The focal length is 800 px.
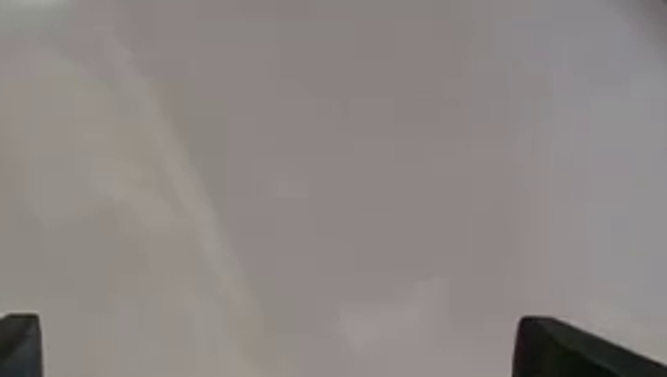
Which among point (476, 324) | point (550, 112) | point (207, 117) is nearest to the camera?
point (476, 324)

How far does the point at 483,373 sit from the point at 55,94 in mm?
189

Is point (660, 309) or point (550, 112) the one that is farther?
point (550, 112)

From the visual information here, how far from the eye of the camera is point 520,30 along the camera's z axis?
1.163 feet

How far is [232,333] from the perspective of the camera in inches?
10.46

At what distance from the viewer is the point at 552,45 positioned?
13.89 inches

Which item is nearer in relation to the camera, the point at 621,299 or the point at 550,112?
the point at 621,299

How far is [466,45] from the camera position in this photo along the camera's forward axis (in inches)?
13.61

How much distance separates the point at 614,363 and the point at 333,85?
241 millimetres

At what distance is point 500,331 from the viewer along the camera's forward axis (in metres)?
0.282

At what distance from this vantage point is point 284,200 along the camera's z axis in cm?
29.5

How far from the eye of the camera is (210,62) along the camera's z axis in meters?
0.323

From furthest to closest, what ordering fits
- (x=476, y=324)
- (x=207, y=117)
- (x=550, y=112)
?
(x=550, y=112) > (x=207, y=117) > (x=476, y=324)

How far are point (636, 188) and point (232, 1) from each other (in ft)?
0.575

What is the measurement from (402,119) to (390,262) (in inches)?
2.46

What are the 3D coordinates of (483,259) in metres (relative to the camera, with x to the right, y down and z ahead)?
(0.052, 0.026, 0.295)

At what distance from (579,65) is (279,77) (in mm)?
124

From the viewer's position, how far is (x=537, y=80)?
0.341m

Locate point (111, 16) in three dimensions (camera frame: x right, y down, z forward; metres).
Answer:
(-0.093, -0.073, 0.328)

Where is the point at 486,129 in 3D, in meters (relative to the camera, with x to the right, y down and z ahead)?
(0.057, -0.023, 0.325)

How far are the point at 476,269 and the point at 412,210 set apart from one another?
0.031 meters

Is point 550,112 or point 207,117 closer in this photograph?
point 207,117

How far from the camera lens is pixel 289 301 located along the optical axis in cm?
27.5
